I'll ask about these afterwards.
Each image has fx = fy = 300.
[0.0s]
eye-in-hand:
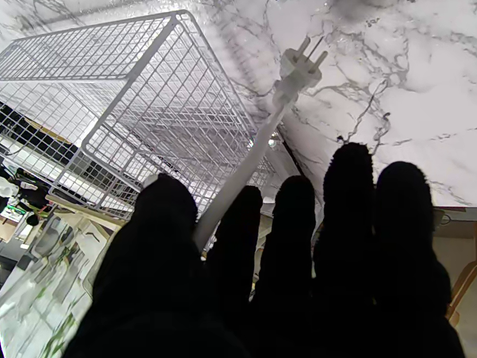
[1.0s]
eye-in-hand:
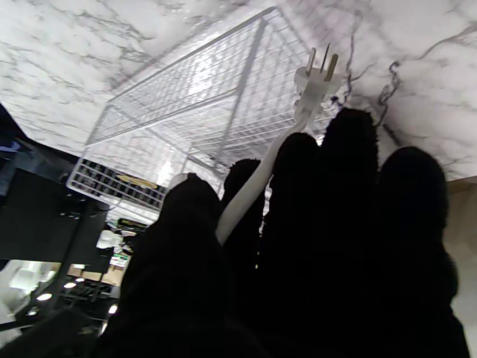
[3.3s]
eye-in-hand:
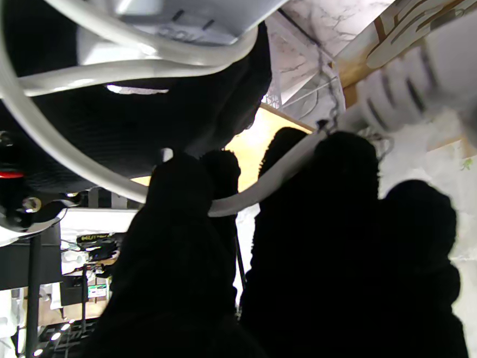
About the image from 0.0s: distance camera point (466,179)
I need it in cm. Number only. 30.2
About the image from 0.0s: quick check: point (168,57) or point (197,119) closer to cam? point (168,57)
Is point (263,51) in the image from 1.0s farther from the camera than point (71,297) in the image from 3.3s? No
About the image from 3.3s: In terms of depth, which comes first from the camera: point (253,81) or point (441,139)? point (253,81)
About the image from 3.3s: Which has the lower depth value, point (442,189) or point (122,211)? point (442,189)
